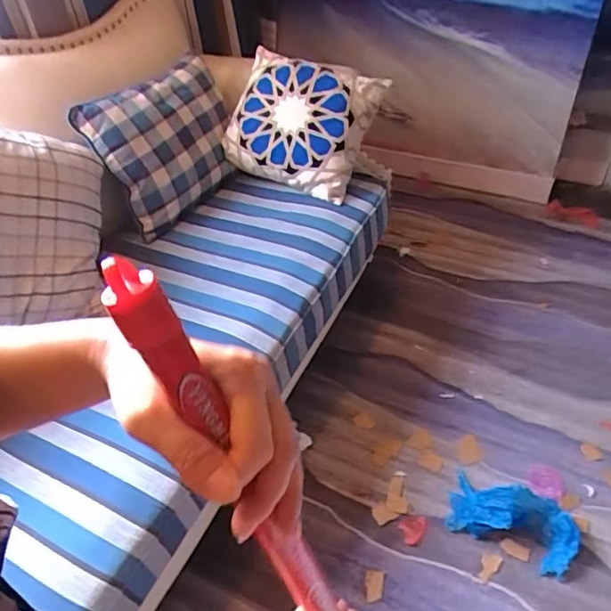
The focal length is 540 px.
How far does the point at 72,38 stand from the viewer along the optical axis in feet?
4.954

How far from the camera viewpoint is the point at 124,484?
954mm

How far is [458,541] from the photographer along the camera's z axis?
1231 mm

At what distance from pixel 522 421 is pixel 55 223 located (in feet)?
4.172

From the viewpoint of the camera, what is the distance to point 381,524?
4.201 feet

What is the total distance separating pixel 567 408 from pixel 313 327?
0.748 metres

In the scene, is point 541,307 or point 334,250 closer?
point 334,250

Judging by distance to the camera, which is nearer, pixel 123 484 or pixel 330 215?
pixel 123 484

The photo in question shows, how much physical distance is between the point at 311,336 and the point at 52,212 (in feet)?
2.138

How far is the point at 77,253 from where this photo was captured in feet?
3.984

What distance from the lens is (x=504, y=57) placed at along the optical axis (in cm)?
190.8

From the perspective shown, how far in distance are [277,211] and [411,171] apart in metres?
0.979

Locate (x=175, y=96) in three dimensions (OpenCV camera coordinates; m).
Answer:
(-0.357, -0.575, 1.474)

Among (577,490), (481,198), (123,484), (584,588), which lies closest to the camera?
(123,484)

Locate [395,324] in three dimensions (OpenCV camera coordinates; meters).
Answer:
(0.289, 0.062, 1.728)

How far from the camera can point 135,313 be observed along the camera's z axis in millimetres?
224

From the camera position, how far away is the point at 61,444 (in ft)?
3.302

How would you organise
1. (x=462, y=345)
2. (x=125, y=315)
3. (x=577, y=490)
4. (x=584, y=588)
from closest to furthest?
1. (x=125, y=315)
2. (x=584, y=588)
3. (x=577, y=490)
4. (x=462, y=345)

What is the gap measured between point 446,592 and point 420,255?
116.7cm

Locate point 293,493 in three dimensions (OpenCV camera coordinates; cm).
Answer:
(-0.6, 10.1, 28.6)

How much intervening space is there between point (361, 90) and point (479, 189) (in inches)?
37.46

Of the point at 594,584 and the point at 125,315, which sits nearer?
the point at 125,315

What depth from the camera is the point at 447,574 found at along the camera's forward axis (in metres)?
1.189
